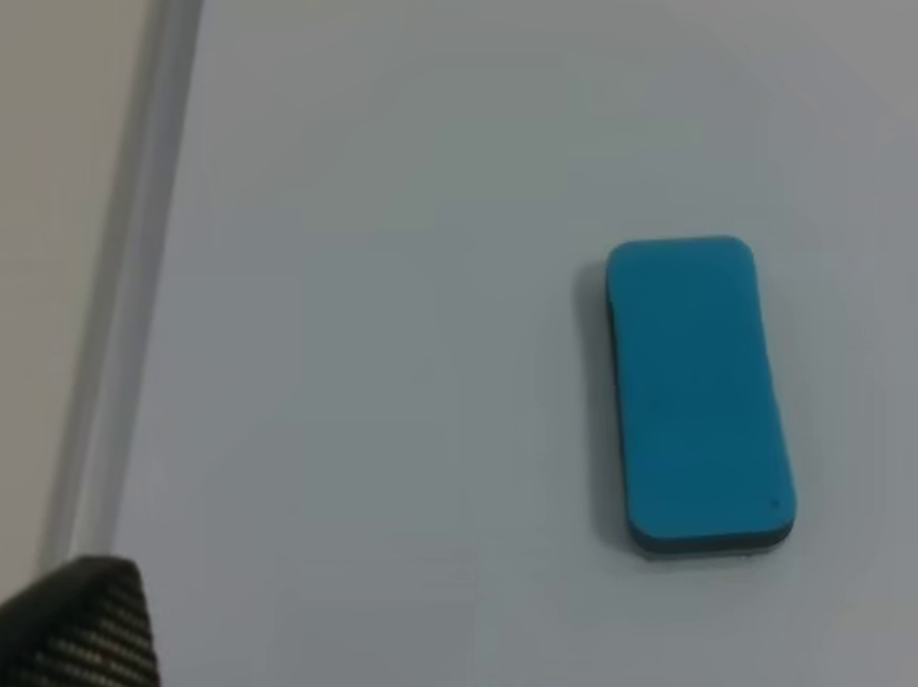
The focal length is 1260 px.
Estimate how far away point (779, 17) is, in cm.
45.8
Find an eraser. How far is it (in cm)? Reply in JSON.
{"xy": [694, 390], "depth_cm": 38.6}
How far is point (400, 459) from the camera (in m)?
0.40
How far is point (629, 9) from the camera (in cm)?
46.5
